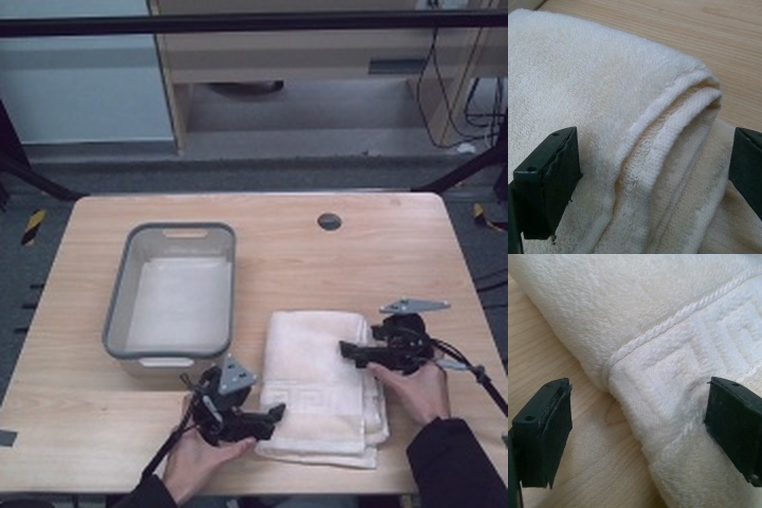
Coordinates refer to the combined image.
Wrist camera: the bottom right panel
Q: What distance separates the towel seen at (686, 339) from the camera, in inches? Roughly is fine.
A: 4
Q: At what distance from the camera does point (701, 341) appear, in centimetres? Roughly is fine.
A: 11
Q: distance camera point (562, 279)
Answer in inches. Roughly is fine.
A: 4
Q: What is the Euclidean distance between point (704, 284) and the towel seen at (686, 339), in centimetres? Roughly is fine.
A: 5
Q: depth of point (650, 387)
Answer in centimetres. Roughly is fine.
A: 9
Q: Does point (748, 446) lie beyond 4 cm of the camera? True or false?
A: True.
